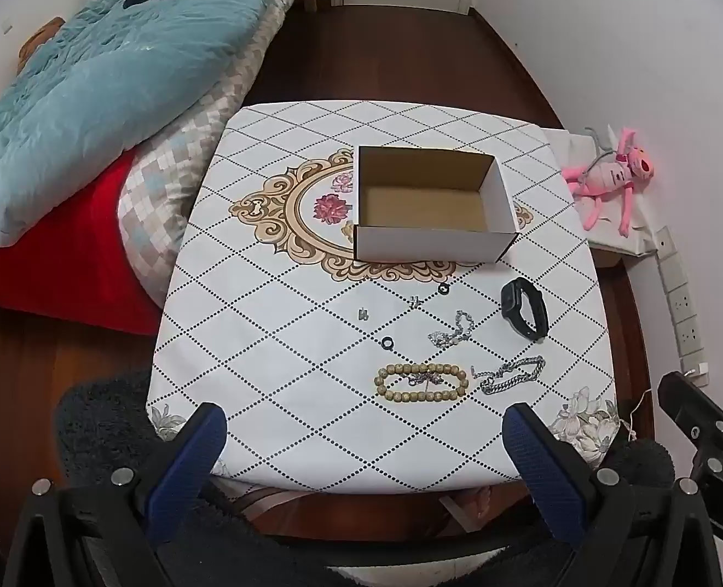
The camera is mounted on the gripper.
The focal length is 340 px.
- Guess how far the surface at column 307, row 269 is from the lens. In inches, please. Roughly is fine. Tell me briefly.
- Roughly 15 in from the viewpoint.
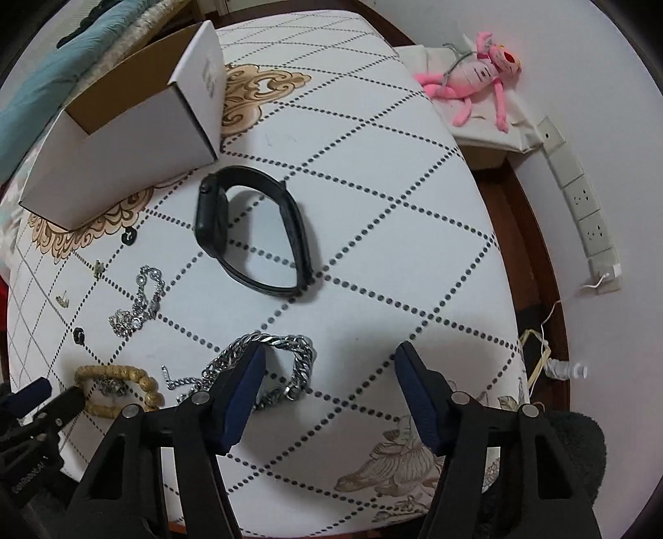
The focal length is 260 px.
- Guess how far the surface at column 286, row 206 is from the lens. In inches, please. Roughly is fine. Tell me briefly.
- Roughly 5 in from the viewpoint.
